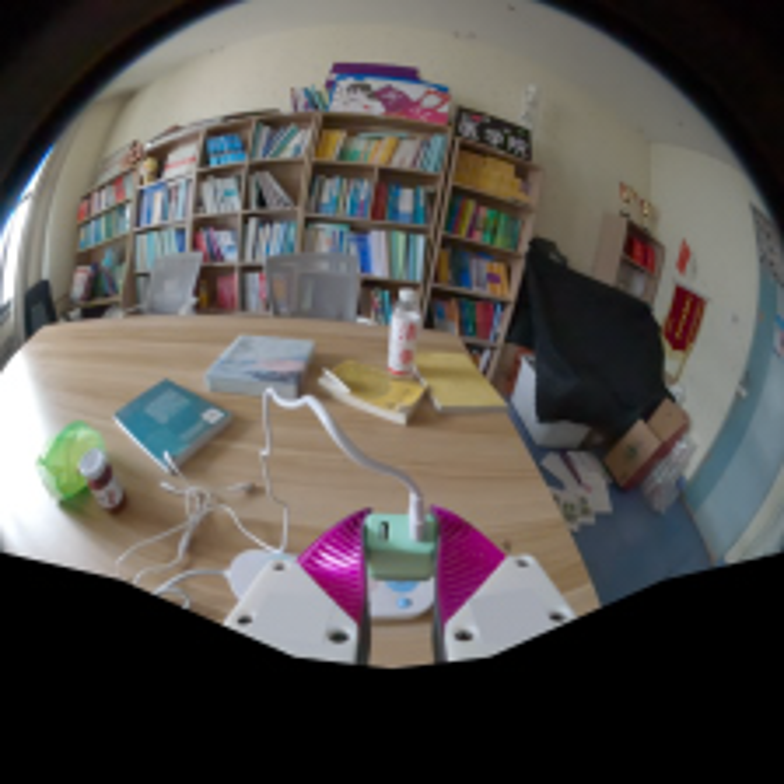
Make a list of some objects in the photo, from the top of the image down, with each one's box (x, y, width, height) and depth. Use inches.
1. wooden bookshelf: [424, 136, 118, 242], 63.3 in
2. yellow book: [378, 136, 21, 28], 55.7 in
3. wooden bookshelf: [592, 214, 73, 90], 71.8 in
4. black cloth: [514, 252, 154, 186], 63.6 in
5. gray chair: [266, 252, 94, 70], 53.3 in
6. gray chair: [126, 252, 77, 63], 58.5 in
7. white plastic bottle: [388, 287, 32, 91], 25.5 in
8. light blue book: [206, 336, 109, 63], 24.0 in
9. yellow book: [416, 354, 92, 59], 28.5 in
10. cardboard box: [511, 357, 77, 91], 66.8 in
11. yellow book: [318, 360, 106, 64], 24.8 in
12. teal book: [116, 378, 115, 94], 17.7 in
13. white cable: [116, 455, 171, 129], 14.0 in

